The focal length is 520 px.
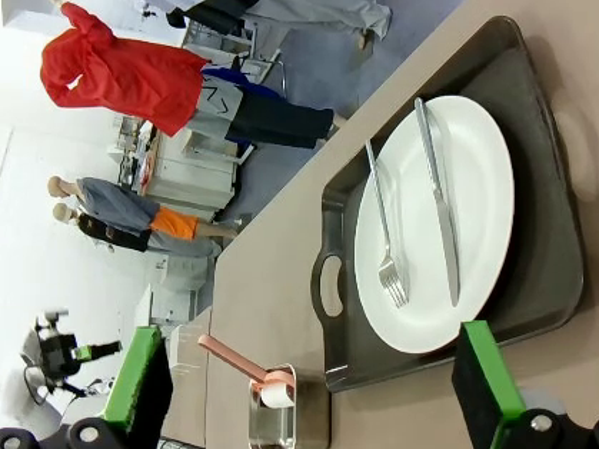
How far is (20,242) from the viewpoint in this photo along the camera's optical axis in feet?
15.581

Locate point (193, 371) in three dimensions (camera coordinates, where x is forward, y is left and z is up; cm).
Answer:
(225.7, 48.0, -66.3)

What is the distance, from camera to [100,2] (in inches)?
177.73

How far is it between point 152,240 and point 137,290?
0.802m

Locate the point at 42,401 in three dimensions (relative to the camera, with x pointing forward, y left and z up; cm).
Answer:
(95.7, 54.1, -37.3)

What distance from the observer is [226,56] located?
4850mm

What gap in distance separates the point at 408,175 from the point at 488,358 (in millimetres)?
456

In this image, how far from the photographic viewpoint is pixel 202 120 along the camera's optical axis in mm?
2671

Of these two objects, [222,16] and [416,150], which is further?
[222,16]

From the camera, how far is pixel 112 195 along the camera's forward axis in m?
4.129

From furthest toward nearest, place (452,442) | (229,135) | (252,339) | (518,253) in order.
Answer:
1. (229,135)
2. (252,339)
3. (452,442)
4. (518,253)

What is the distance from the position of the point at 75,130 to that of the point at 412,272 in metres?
5.601

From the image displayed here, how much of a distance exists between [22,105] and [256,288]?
496.5 cm

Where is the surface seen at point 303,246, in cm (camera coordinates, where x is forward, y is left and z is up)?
(84.1, -0.7, -3.6)

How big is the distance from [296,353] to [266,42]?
4.636 metres

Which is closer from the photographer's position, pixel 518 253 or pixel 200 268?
pixel 518 253

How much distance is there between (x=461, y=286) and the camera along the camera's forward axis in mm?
446

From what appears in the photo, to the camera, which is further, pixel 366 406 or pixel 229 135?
pixel 229 135

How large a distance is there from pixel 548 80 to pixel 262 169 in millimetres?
4125

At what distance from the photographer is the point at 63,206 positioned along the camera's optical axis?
4.379 metres

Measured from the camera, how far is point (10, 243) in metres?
4.686

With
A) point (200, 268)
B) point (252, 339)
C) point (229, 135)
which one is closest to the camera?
point (252, 339)

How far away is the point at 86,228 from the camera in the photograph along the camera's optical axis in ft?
14.931
